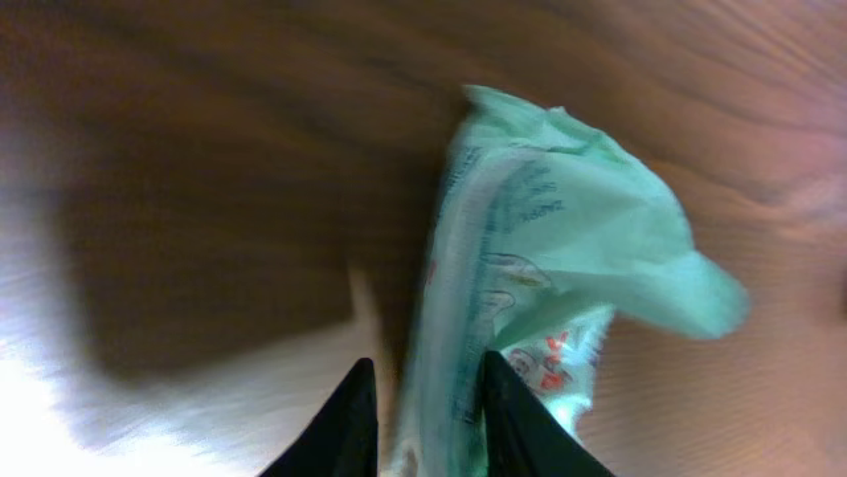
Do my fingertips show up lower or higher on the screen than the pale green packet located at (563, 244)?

Lower

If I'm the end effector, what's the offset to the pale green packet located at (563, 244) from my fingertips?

Right 4.0 centimeters / up 1.9 centimeters / forward 3.7 centimeters

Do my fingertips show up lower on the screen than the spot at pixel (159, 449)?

No

